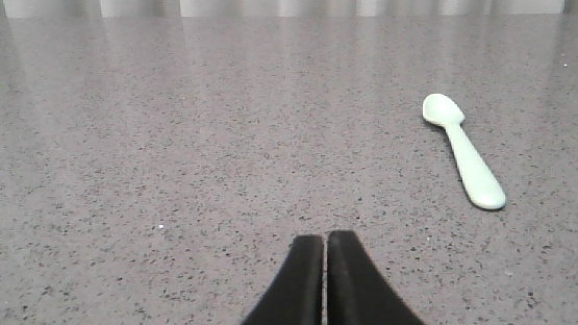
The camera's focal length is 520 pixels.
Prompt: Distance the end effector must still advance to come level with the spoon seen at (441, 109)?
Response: Approximately 11.9 in

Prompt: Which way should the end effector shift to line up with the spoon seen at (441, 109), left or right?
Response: Right

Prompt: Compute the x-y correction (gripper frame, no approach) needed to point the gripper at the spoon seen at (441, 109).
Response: Right by 4.1 in, down by 2.5 in

